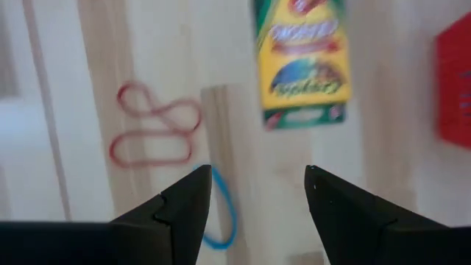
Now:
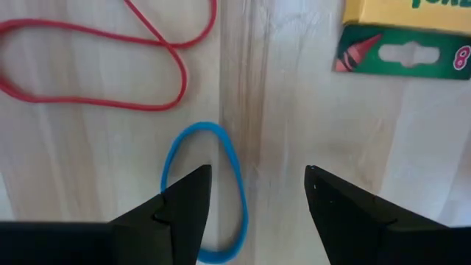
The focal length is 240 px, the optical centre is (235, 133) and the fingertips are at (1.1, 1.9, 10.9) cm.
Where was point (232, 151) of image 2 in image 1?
[221, 179]
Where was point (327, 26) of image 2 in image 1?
[255, 112]
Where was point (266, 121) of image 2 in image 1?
[235, 160]
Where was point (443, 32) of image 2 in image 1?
[317, 103]
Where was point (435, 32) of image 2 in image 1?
[313, 104]
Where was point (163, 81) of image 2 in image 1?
[181, 149]
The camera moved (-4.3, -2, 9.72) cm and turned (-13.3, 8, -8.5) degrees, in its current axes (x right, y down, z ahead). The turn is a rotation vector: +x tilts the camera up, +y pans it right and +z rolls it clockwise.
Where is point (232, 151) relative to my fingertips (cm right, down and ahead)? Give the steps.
In image 1: (221, 179)
Lens distortion: small
Corrected for the turn = (221, 179) rotated by (13.3, -8, 8.5) degrees = (185, 118)
Shift in x = 185 - 232 = -47 px
Pixels from centre = 185 - 235 = -50 px
Depth = (focal length * move right - pixels from centre * move ahead) / shift = (240 * (-4.3) - (-50) * 9.72) / (-47) = (-1032 - (-486)) / (-47) = -546 / (-47) = 11.6 cm
Right of the camera = (x - centre x) * depth / focal length = (232 - 235) * 11.6 / 240 = -0.1 cm
Down from the camera = (y - centre y) * depth / focal length = (151 - 133) * 11.6 / 240 = 0.9 cm
From the fingertips = (right, down, depth) - fingertips = (-0.1, 0.9, 11.6) - (1.1, 1.9, 10.9) = (-1.2, -1.0, 0.7) cm
Is that point where the fingertips would close? maybe
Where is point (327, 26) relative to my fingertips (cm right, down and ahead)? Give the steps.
In image 1: (255, 112)
Lens distortion: small
Corrected for the turn = (255, 112) rotated by (13.3, -8, 8.5) degrees = (229, 55)
Shift in x = 229 - 327 = -98 px
Pixels from centre = 229 - 235 = -6 px
Depth = (focal length * move right - pixels from centre * move ahead) / shift = (240 * (-4.3) - (-6) * 9.72) / (-98) = (-1032 - (-58.32)) / (-98) = -973.68 / (-98) = 9.9 cm
Right of the camera = (x - centre x) * depth / focal length = (327 - 235) * 9.9 / 240 = 3.8 cm
Down from the camera = (y - centre y) * depth / focal length = (26 - 133) * 9.9 / 240 = -4.4 cm
From the fingertips = (right, down, depth) - fingertips = (3.8, -4.4, 9.9) - (1.1, 1.9, 10.9) = (2.7, -6.3, -1.0) cm
Is that point where the fingertips would close? no
